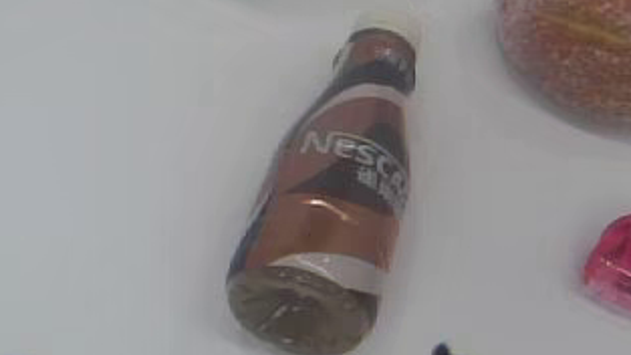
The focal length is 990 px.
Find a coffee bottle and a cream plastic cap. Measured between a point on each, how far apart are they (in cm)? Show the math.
Coffee bottle: pixel (315, 255), depth ≈ 35.0 cm
Cream plastic cap: pixel (390, 21), depth ≈ 44.7 cm
Offset in the image plane ≈ 10.6 cm
Depth offset = 44.7 - 35.0 = 9.7 cm
Distance = √(offset in the image plane² + depth offset²) = √(10.6² + 9.7²) = 14.4 cm
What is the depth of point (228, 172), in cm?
44.7
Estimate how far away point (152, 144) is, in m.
0.46
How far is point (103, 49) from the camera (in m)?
0.49
